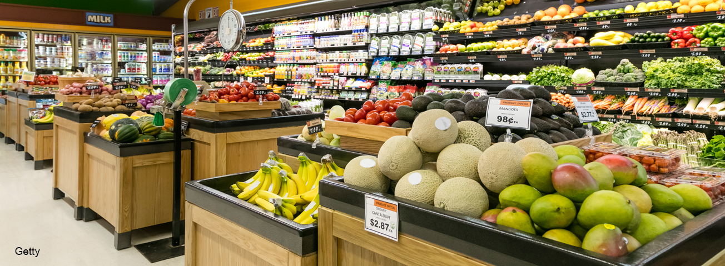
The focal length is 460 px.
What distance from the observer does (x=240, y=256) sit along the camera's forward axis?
1.81 metres

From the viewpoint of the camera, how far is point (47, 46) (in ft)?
31.7

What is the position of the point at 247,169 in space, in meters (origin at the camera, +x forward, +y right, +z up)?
(3.78, -0.94, -0.30)

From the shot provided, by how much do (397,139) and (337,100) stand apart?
656 cm

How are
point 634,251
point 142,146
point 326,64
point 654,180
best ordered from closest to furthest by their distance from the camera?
1. point 634,251
2. point 654,180
3. point 142,146
4. point 326,64

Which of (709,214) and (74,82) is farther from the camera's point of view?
(74,82)

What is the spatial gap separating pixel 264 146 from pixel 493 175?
2885 millimetres

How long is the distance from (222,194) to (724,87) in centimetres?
418

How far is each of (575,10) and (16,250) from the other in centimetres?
532

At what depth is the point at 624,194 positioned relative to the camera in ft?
3.95

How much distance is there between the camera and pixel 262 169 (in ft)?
7.04

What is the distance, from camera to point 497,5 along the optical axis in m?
5.70

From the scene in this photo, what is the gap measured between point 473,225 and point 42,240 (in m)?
3.49

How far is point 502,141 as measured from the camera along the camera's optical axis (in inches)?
72.2

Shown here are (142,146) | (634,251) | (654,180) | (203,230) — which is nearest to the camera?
(634,251)

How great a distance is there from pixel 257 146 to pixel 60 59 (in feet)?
27.5

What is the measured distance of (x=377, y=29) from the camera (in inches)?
259

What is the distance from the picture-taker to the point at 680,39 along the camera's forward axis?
408 centimetres

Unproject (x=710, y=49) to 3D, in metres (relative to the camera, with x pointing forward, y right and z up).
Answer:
(3.82, 2.89, 0.69)

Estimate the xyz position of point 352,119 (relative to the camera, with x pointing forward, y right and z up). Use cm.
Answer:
(245, -5, 7)

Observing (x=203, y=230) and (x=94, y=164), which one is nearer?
(x=203, y=230)

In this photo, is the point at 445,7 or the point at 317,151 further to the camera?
the point at 445,7

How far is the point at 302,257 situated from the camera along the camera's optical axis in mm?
1533
